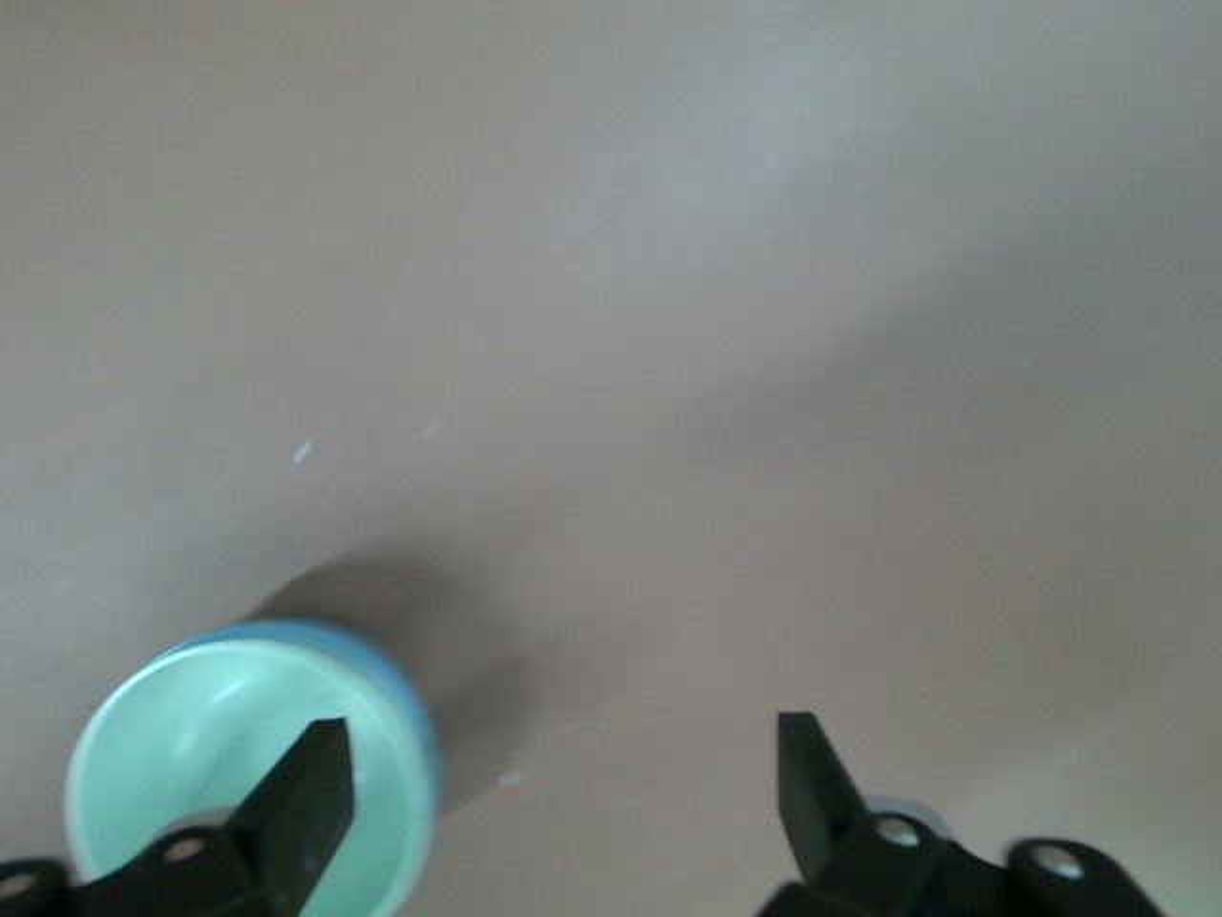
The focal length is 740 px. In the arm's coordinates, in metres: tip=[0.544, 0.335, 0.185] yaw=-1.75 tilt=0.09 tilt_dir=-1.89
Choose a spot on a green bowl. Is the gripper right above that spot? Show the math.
Green bowl: at (193, 755)
Spot straight below the gripper: (554, 544)
Gap right in the picture ~ -0.150 m
Gap up in the picture ~ -0.076 m
Picture right, in the arm's axes = (cos(yaw), sin(yaw)) = (cos(-1.75), sin(-1.75)) = (-0.178, -0.984)
Picture up, in the arm's axes = (-sin(yaw), cos(yaw)) = (0.984, -0.178)
Move = gap right * picture right + gap up * picture up = -0.150 * (-0.178, -0.984) + (-0.076) * (0.984, -0.178) = (-0.048, 0.161) m
Goal = tip + move = (0.544, 0.335) + (-0.048, 0.161) = (0.496, 0.496) m
Distance to move = sqrt((-0.048)**2 + 0.161**2) = 0.168 m
Lined up (within 0.02 m)? 0.168 >= 0.02, so no
